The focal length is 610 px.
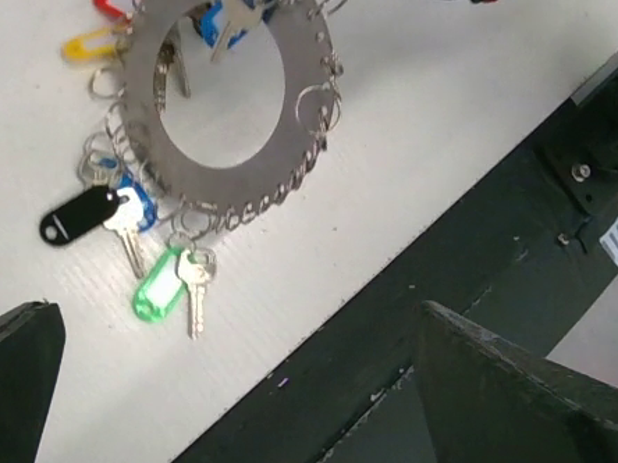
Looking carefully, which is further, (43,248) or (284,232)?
(284,232)

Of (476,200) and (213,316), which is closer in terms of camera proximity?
(213,316)

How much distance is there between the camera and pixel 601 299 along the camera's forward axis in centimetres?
47.3

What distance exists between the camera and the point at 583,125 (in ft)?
1.567

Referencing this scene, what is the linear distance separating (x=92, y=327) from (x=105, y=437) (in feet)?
0.200

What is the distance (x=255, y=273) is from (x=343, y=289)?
59 millimetres

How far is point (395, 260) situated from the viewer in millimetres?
405

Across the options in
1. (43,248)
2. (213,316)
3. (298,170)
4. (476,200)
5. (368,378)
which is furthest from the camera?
(476,200)

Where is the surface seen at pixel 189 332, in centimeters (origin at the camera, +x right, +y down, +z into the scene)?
(-7.0, 6.0, 34.9)

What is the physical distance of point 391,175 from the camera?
0.416m

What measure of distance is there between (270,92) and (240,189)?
0.119 meters

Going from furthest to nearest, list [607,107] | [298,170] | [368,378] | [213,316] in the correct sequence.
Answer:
1. [607,107]
2. [368,378]
3. [213,316]
4. [298,170]

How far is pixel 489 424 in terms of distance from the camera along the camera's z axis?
0.348ft

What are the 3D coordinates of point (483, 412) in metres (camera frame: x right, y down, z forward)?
(0.030, 0.031, 0.108)

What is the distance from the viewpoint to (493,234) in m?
0.436

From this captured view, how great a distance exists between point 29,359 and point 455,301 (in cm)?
33.5

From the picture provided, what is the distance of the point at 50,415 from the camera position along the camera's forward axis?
1.027 feet

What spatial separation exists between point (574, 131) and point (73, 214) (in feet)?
1.198

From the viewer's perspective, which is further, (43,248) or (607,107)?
(607,107)

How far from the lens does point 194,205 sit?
316mm

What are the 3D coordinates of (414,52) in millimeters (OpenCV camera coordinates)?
(73, -127, 440)

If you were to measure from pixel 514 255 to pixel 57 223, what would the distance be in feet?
1.003

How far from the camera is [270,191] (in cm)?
29.1
